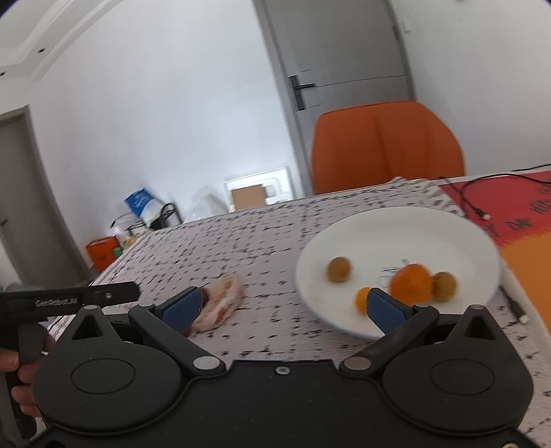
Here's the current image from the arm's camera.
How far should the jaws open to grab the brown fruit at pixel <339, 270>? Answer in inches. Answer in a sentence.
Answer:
My estimate is 1.0 in.
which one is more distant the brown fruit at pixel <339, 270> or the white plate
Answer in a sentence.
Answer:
The more distant is the white plate.
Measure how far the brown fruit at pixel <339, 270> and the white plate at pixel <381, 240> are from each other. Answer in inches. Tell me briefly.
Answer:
Just about 3.1 in.
